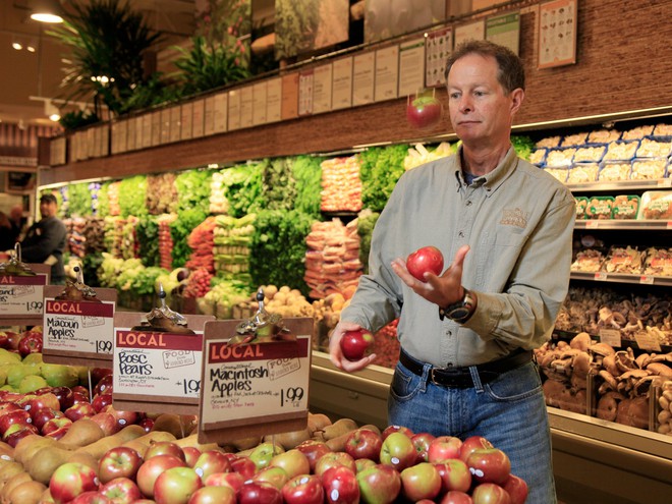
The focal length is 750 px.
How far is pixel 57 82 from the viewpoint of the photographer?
14.5 metres

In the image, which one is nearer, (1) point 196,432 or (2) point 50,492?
(2) point 50,492

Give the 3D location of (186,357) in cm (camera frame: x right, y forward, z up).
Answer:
(-42, 208, -29)

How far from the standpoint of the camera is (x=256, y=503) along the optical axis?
1.48 metres

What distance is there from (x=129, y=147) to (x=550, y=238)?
24.5 ft

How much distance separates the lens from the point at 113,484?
5.29ft

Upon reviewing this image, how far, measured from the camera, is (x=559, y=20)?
3799mm

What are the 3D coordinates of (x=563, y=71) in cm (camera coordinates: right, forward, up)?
(116, 382, 92)

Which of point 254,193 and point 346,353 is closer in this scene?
point 346,353

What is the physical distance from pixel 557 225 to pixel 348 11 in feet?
12.7

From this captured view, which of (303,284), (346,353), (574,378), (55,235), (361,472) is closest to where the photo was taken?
(361,472)

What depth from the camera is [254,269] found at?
21.7 ft

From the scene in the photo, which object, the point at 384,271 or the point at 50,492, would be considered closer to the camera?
the point at 50,492

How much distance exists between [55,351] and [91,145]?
7783mm

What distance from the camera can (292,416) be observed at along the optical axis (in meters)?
1.89

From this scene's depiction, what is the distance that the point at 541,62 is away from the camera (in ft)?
12.8

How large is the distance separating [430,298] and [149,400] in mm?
882

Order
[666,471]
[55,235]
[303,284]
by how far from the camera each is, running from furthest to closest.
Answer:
[55,235]
[303,284]
[666,471]

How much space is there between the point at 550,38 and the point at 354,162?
6.72 ft

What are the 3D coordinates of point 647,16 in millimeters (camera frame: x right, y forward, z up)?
(1437, 3453, 1086)

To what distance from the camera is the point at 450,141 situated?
4812mm

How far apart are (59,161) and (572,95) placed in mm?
9040

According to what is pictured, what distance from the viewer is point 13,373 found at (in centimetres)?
297
